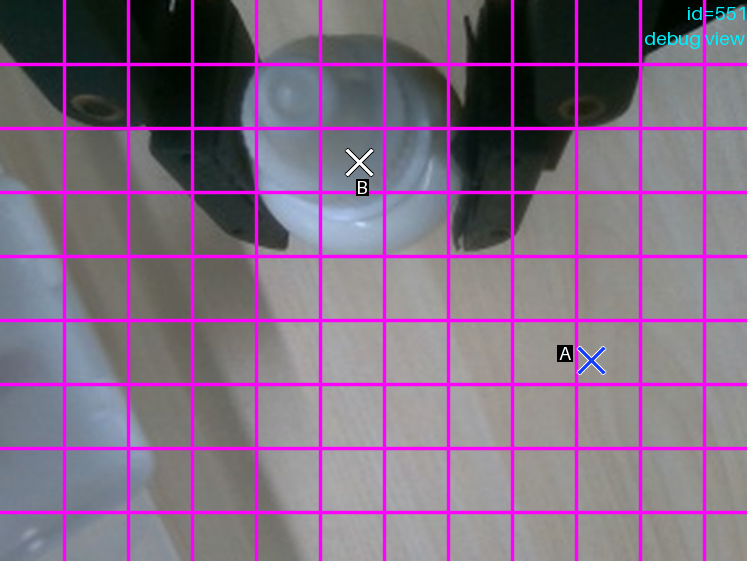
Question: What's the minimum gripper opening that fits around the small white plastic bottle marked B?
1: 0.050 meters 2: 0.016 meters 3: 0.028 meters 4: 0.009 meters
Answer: 3

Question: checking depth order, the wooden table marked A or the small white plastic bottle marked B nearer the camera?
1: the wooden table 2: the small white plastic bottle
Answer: 2

